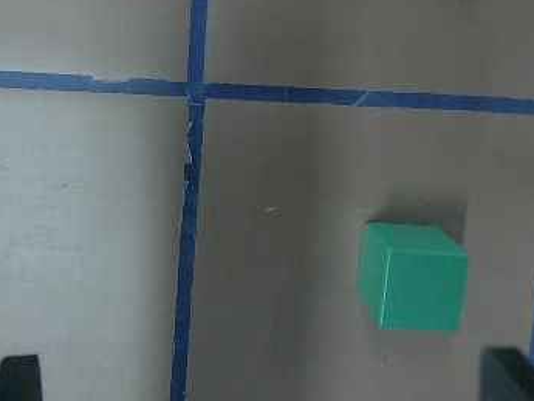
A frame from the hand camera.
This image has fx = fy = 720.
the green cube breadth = 6.3 cm.
